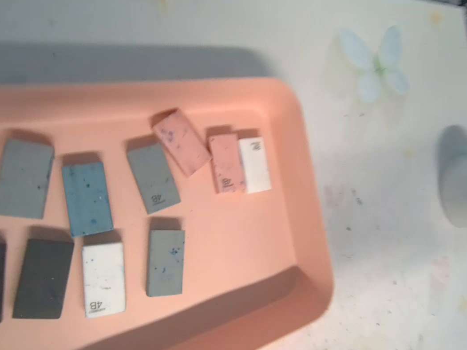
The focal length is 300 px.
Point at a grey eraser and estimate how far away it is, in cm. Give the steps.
Location: (165, 269)
Edges: (148, 262), (183, 264)
Size in the image = √((183 - 148)² + (264 - 262)²) = 35 px
Actual size ≈ 2.4 cm
Depth = focal length × actual size / size in the image = 300 × 2.4 / 35 = 20.6 cm
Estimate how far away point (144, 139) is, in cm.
22.6
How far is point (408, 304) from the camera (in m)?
0.356
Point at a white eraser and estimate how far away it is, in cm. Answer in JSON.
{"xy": [100, 256], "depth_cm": 19.8}
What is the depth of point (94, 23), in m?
0.220
